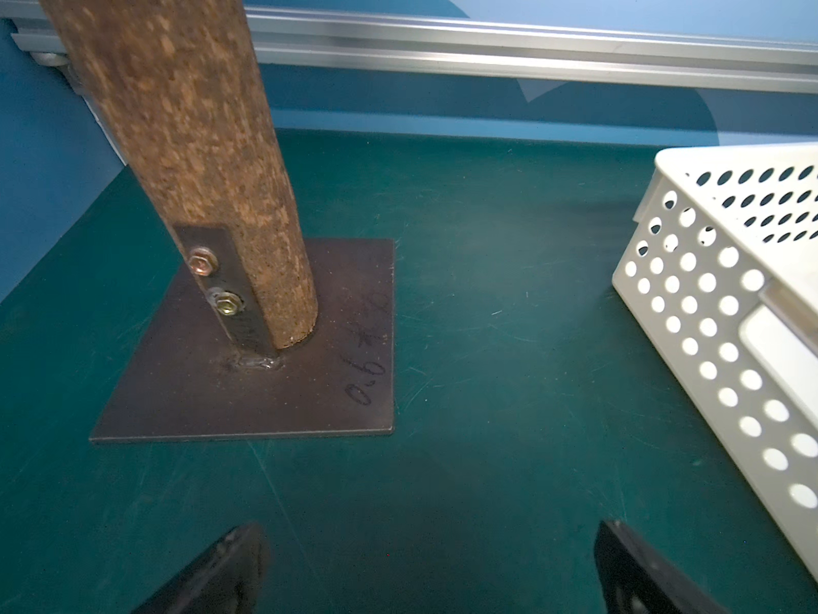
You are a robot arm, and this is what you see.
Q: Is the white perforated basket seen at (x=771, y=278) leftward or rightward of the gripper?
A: Right for the white perforated basket seen at (x=771, y=278).
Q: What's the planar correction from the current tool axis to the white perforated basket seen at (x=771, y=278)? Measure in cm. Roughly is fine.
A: You'd move 13 cm right and 5 cm up.
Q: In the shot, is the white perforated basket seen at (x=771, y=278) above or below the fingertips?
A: The white perforated basket seen at (x=771, y=278) appears above the fingertips in the shot.
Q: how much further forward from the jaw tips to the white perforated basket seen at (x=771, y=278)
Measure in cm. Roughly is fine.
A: 6 cm or so.
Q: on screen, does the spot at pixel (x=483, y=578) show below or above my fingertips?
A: The spot at pixel (x=483, y=578) appears below the fingertips in the picture.
